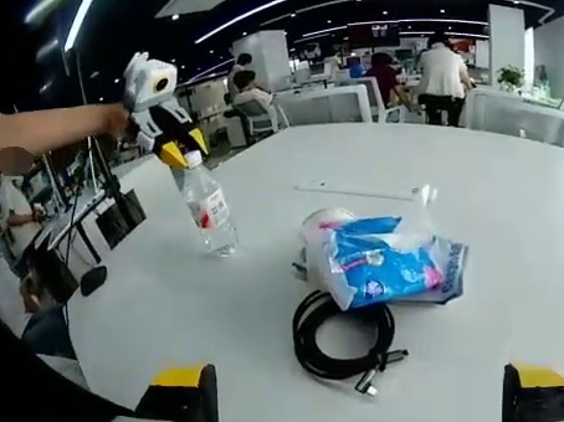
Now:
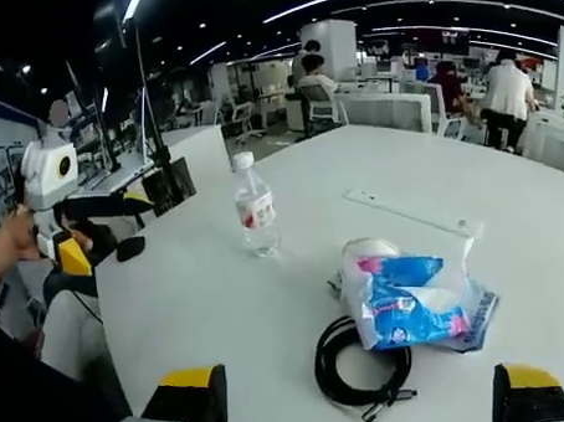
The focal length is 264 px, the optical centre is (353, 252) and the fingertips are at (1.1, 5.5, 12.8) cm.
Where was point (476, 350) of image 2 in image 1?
[456, 297]
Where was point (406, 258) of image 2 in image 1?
[366, 220]
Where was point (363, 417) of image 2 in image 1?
[356, 388]
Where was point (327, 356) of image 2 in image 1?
[305, 336]
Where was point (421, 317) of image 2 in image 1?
[393, 269]
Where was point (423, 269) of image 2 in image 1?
[384, 224]
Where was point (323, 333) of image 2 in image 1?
[297, 310]
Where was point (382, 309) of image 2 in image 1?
[351, 265]
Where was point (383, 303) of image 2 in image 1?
[351, 259]
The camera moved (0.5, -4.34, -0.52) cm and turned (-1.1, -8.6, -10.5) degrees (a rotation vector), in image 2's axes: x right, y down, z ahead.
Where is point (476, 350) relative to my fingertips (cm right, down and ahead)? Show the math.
In image 1: (456, 297)
Lens distortion: too large to triangulate
Depth ≈ 26.1 cm
Right of the camera ≈ 13.8 cm
Down from the camera ≈ 11.1 cm
From the fingertips = (right, down, depth) - fingertips = (13.8, 11.1, 26.1) - (1.1, 5.5, 12.8) = (12.7, 5.6, 13.3) cm
Between the fingers? no
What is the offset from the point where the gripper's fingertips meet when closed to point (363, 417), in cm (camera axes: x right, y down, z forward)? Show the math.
In image 1: (356, 388)
Lens distortion: too large to triangulate
Depth ≈ 22.5 cm
Right of the camera ≈ 0.9 cm
Down from the camera ≈ 16.4 cm
From the fingertips = (right, down, depth) - fingertips = (0.9, 16.4, 22.5) - (1.1, 5.5, 12.8) = (-0.2, 10.9, 9.7) cm
Between the fingers? no
